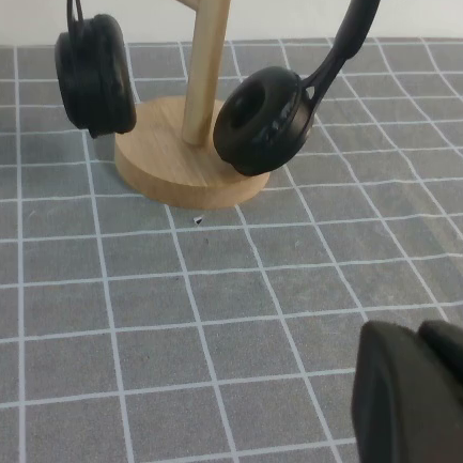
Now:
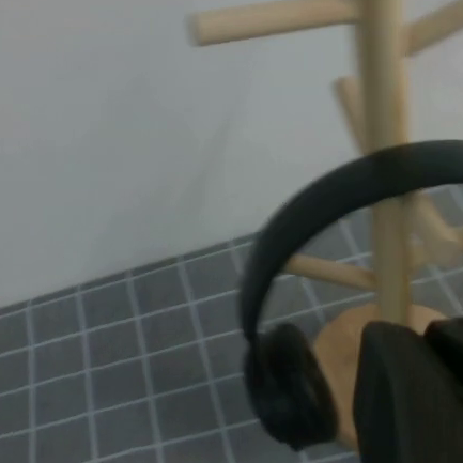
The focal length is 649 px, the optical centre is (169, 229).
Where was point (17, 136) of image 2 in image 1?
out of view
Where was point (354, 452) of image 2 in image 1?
[141, 195]
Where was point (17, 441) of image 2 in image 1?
out of view
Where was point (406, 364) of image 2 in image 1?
on the gripper
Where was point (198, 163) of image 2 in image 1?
out of view
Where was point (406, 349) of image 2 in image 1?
on the gripper
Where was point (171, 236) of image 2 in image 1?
[12, 14]
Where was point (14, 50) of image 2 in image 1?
out of view
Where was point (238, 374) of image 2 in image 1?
[48, 132]
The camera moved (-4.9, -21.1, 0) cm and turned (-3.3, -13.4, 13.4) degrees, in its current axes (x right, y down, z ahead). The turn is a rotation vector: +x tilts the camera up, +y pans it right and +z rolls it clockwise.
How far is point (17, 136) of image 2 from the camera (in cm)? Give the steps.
Match in image 1: out of view, so can't triangulate
Depth ≈ 49.8 cm
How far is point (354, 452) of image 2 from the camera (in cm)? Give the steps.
Match in image 1: (141, 195)
Lens distortion: small
Corrected for the turn = (141, 195) rotated by (3.3, 13.4, -13.4) degrees = (281, 146)
Parallax in y = 146 - 452 = -306 px
Pixels from centre = 146 - 229 = -83 px
Depth = (focal length * move down - pixels from centre * move ahead) / parallax = (649 * (-21.1) - (-83) * 0) / (-306) = (-13693.9 - 0) / (-306) = -13693.9 / (-306) = 44.8 cm
